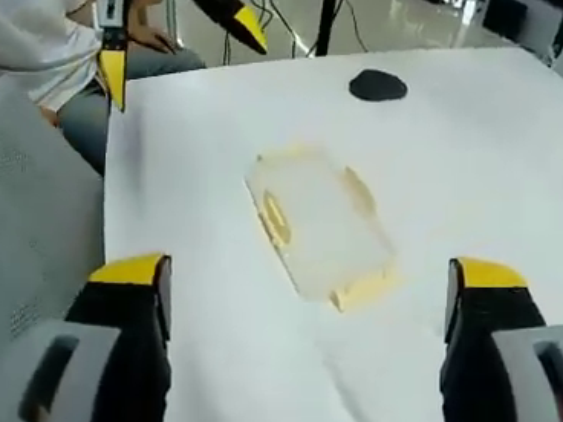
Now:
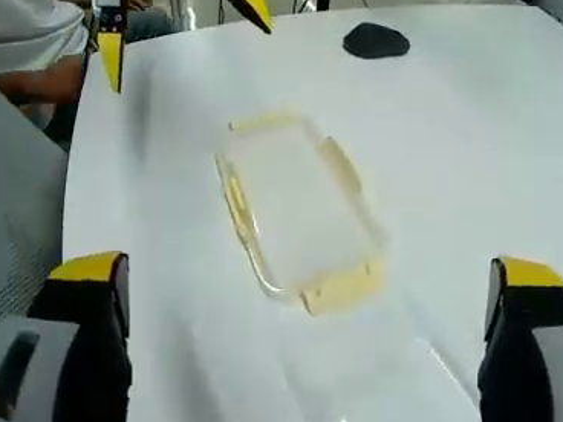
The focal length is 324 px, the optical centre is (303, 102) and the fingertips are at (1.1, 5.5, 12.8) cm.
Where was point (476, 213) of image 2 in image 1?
[471, 229]
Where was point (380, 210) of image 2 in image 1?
[390, 226]
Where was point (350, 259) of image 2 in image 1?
[371, 265]
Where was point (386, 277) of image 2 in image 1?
[398, 281]
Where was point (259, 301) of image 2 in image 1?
[293, 301]
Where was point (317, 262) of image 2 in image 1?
[343, 268]
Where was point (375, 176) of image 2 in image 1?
[385, 199]
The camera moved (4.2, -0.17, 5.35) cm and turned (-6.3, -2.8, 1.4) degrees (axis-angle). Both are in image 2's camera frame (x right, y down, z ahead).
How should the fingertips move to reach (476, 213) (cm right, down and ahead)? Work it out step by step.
In image 1: (471, 229)
Lens distortion: too large to triangulate
Depth by eye ≈ 26.9 cm
Right of the camera ≈ 16.9 cm
Down from the camera ≈ 10.8 cm
From the fingertips = (right, down, depth) - fingertips = (16.9, 10.8, 26.9) - (1.1, 5.5, 12.8) = (15.8, 5.3, 14.1) cm
If I closed now, would that point be between the fingertips? no
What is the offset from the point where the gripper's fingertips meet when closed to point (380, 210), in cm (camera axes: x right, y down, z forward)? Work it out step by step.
In image 1: (390, 226)
Lens distortion: too large to triangulate
Depth by eye ≈ 27.2 cm
Right of the camera ≈ 6.9 cm
Down from the camera ≈ 9.6 cm
From the fingertips = (right, down, depth) - fingertips = (6.9, 9.6, 27.2) - (1.1, 5.5, 12.8) = (5.8, 4.1, 14.4) cm
If I closed now, would that point be between the fingertips? no
